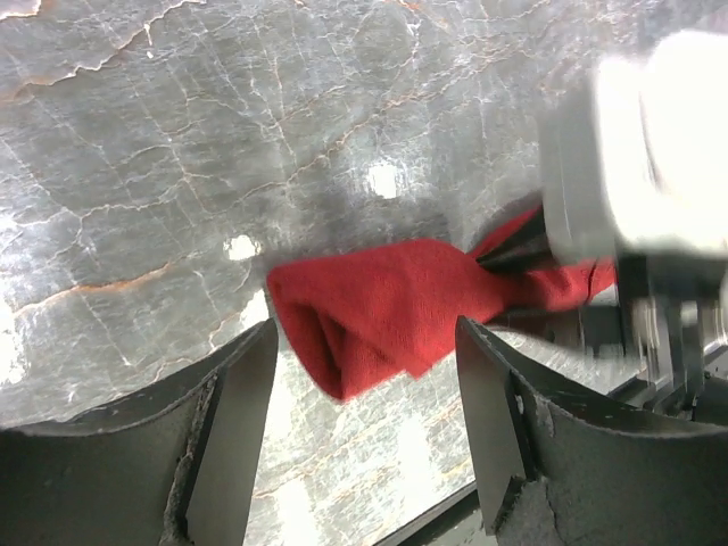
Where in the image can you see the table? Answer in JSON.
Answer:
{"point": [171, 137]}
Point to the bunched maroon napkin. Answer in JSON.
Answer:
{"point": [387, 313]}
